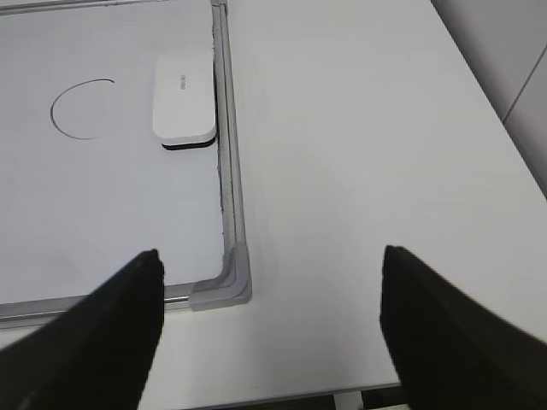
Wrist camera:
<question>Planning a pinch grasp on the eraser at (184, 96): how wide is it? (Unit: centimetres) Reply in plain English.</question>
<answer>The eraser at (184, 96) is roughly 6.3 cm across.</answer>
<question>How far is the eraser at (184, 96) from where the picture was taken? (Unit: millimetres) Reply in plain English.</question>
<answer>The z-distance from the camera to the eraser at (184, 96) is 424 mm.</answer>
